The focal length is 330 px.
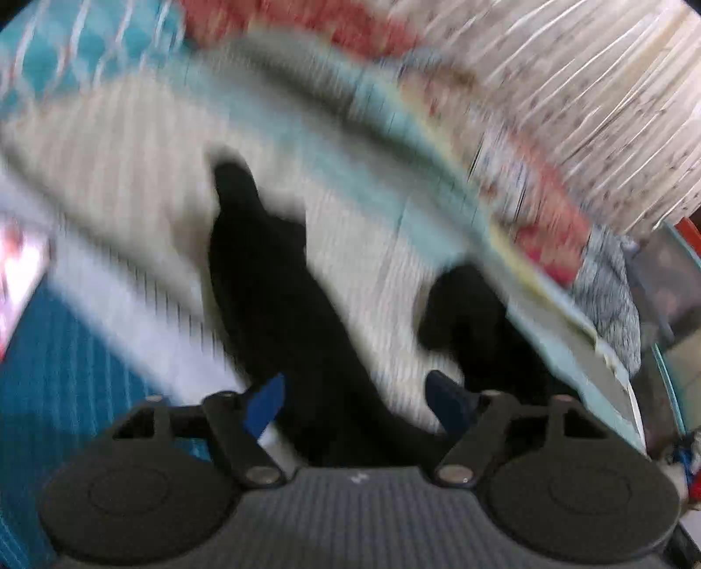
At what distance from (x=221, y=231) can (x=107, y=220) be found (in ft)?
0.320

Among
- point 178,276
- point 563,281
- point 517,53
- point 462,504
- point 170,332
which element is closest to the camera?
point 462,504

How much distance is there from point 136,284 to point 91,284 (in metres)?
0.034

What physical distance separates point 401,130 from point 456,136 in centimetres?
11.9

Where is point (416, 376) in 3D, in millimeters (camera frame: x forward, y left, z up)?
(293, -54, -71)

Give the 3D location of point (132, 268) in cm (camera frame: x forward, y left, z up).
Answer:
(18.4, 15.5, 2.2)

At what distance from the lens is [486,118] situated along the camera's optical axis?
0.696 m

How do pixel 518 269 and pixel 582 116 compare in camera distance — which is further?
pixel 582 116

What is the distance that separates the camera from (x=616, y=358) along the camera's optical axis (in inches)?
29.49

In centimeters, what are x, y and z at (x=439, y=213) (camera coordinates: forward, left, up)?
(53.4, -13.9, 14.8)

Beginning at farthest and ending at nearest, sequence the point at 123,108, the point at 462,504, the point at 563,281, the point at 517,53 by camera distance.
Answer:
1. the point at 517,53
2. the point at 563,281
3. the point at 123,108
4. the point at 462,504

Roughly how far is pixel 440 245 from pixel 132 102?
0.474m

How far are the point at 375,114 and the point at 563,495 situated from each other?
1.967 feet

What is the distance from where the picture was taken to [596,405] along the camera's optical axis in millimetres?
533

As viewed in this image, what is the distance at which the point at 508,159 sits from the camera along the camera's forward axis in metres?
0.590

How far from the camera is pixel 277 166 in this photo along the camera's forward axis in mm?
351

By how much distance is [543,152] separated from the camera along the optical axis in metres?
1.090

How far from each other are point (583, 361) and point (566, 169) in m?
0.939

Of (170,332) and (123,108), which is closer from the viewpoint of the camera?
(170,332)

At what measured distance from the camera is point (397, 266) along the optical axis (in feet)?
1.218

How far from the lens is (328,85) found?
1.616 ft

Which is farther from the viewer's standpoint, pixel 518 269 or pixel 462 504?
pixel 518 269

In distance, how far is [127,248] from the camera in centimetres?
19.0
